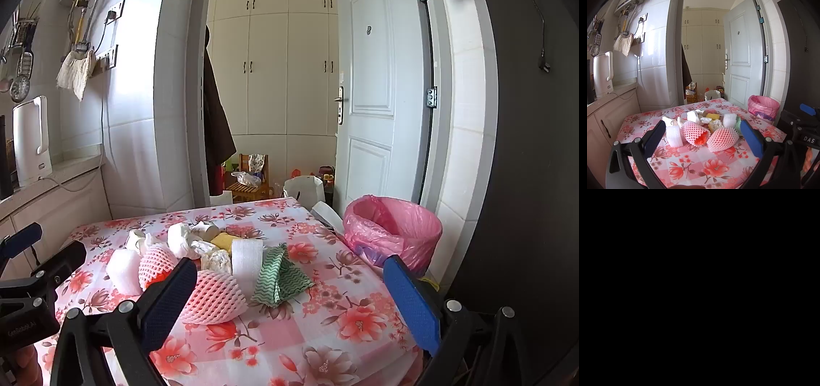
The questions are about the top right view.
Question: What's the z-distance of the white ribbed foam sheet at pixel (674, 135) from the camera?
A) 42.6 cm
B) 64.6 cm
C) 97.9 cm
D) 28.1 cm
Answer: D)

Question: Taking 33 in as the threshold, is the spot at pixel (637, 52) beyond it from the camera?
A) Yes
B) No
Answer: B)

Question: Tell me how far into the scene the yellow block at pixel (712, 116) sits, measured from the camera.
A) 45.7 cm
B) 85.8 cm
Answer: A)

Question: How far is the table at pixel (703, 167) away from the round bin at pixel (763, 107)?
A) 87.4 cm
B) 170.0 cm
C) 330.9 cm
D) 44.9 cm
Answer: D)

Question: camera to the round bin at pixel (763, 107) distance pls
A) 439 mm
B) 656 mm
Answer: A)

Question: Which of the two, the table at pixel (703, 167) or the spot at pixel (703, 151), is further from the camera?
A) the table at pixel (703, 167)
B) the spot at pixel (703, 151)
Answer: B)

